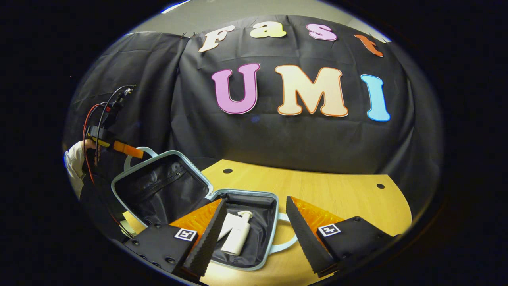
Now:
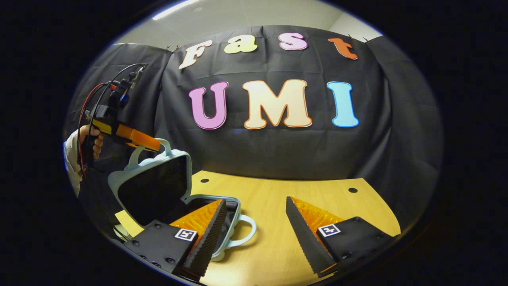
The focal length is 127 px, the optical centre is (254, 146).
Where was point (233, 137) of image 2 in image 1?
[264, 123]
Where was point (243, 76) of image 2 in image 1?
[275, 60]
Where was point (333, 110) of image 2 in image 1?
[367, 103]
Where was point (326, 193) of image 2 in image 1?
[357, 188]
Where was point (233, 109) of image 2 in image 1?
[265, 93]
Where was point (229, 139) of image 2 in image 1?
[258, 125]
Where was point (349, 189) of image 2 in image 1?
[377, 184]
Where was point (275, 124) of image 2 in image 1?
[311, 111]
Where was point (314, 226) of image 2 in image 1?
on the gripper
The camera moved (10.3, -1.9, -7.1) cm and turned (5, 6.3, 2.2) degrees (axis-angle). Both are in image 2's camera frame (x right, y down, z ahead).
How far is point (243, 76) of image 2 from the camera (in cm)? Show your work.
In image 1: (275, 60)
Lens distortion: too large to triangulate
Depth by eye ≈ 68.9 cm
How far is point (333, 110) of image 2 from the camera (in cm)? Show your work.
In image 1: (367, 103)
Lens distortion: too large to triangulate
Depth by eye ≈ 62.6 cm
